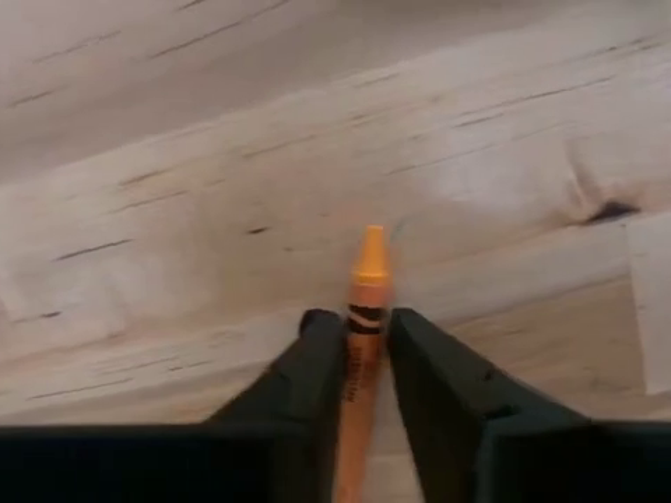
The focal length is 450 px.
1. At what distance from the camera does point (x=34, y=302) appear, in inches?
3.9 inches
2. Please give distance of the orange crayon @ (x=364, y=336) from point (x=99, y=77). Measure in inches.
2.9 inches
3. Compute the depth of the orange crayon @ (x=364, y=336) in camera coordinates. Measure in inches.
3.7 inches
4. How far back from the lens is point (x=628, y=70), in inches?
3.3 inches
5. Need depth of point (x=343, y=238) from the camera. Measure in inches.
3.7 inches
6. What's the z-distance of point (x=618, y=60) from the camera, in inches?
3.3 inches
